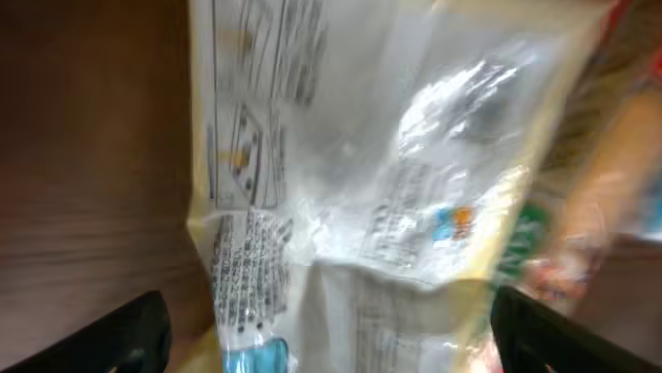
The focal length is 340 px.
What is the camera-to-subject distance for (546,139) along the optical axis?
0.12 m

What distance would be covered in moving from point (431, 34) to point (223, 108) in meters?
0.06

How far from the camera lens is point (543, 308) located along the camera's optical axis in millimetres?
78

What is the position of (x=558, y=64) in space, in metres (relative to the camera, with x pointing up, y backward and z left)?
(0.038, -0.104, -0.071)

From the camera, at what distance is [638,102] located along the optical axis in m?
0.12

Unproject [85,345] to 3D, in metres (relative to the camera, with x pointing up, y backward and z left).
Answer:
(-0.031, -0.067, 0.049)

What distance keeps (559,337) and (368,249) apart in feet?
0.21

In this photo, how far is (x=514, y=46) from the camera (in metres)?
0.10

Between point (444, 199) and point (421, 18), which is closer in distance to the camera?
point (421, 18)

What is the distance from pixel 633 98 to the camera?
0.396ft

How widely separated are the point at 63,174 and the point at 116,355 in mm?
81

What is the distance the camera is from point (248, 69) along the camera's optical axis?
0.10 metres

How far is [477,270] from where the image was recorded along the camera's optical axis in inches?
5.19

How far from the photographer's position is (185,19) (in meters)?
0.12

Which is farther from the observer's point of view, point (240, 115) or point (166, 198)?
point (166, 198)

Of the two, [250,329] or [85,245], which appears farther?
[85,245]

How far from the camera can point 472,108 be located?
0.11 meters

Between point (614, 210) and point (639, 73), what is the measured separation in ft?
0.17

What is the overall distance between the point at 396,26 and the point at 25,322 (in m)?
0.18

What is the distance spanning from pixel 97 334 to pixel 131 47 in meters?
0.09

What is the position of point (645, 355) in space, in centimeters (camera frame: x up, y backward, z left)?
(-11.5, -22.9, -21.5)
